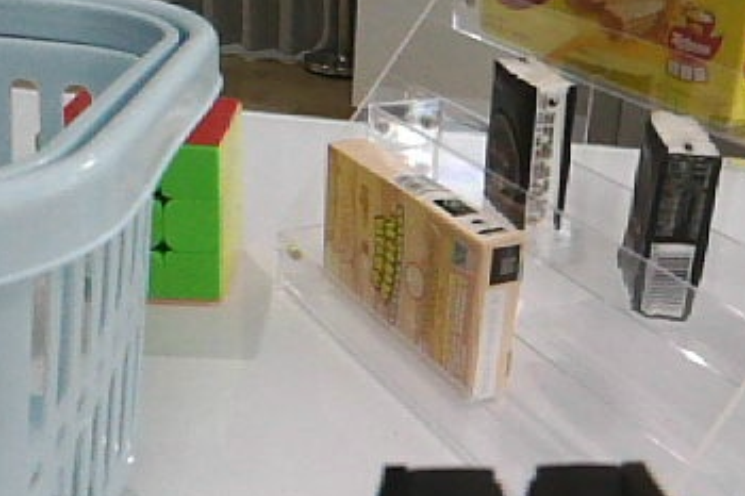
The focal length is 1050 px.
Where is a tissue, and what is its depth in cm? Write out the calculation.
Pixel: (673, 211)
Edges: (651, 315), (689, 119)
Size in the image = √((689 − 651)² + (315 − 119)²) = 200 px
True size ≈ 8.4 cm
Distance from the camera = focal length × true size ÷ size in the image = 1050 × 8.4 ÷ 200 = 44.1 cm
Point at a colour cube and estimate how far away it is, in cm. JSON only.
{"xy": [194, 211], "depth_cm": 55.3}
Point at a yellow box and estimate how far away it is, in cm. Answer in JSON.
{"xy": [422, 265], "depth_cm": 51.6}
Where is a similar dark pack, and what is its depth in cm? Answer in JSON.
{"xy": [524, 143], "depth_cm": 50.4}
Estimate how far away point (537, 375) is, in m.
0.538
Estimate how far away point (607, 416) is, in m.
0.510
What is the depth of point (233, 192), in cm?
60.1
